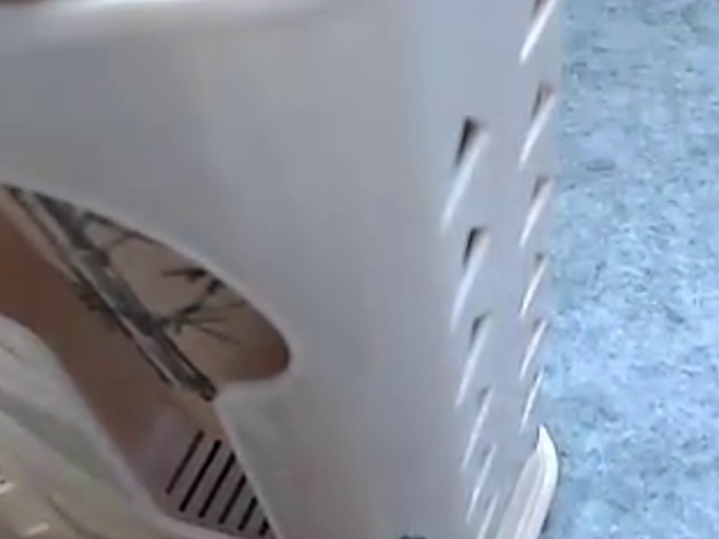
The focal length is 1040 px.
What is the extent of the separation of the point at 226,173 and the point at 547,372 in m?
0.162

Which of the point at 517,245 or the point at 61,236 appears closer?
the point at 61,236

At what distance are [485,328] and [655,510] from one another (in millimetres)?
97

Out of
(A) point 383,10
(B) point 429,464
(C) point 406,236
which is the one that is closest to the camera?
(A) point 383,10

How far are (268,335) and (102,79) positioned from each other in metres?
0.040

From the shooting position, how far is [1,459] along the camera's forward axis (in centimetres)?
17.1

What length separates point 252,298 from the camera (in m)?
0.101

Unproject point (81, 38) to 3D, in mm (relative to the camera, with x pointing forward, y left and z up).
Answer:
(79, 19, 16)

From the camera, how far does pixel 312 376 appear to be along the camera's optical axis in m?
0.111

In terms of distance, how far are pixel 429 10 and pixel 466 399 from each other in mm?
61

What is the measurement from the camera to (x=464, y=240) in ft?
0.374

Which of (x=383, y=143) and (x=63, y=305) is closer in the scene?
(x=383, y=143)

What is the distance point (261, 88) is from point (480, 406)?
75 millimetres

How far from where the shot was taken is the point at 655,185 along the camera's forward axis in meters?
0.272

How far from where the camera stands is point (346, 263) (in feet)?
0.323

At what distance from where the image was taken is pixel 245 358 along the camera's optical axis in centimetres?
12.0

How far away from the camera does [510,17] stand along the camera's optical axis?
109 mm

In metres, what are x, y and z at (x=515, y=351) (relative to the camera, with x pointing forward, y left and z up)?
(0.157, -0.024, -0.012)

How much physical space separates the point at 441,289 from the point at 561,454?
12.2 cm

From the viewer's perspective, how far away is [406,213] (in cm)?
9.8

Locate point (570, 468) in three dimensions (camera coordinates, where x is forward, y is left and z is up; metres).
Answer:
(0.218, -0.045, -0.043)

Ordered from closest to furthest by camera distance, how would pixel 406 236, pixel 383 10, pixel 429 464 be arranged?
pixel 383 10
pixel 406 236
pixel 429 464

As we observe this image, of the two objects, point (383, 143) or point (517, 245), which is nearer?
point (383, 143)
